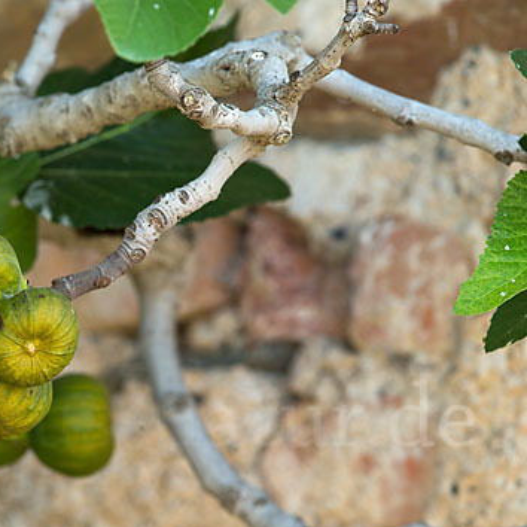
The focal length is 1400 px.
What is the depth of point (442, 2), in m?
0.734
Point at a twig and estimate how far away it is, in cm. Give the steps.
Position in the image: (161, 219)
Opposite edges: (67, 296), (258, 140)
Span in pixels = √((258 - 67)² + (296 - 140)²) = 247 px
True span ≈ 9.0 cm
Distance = focal length · true span / span in pixels = 1400 · 9.0 / 247 = 51.0 cm
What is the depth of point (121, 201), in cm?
67.8
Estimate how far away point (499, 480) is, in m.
0.699
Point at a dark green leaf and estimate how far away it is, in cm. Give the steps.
Position in the image: (137, 174)
Opposite edges: (30, 186), (271, 171)
Span in pixels = √((271 - 30)² + (186 - 171)²) = 241 px
True span ≈ 12.0 cm
Distance = focal length · true span / span in pixels = 1400 · 12.0 / 241 = 69.7 cm
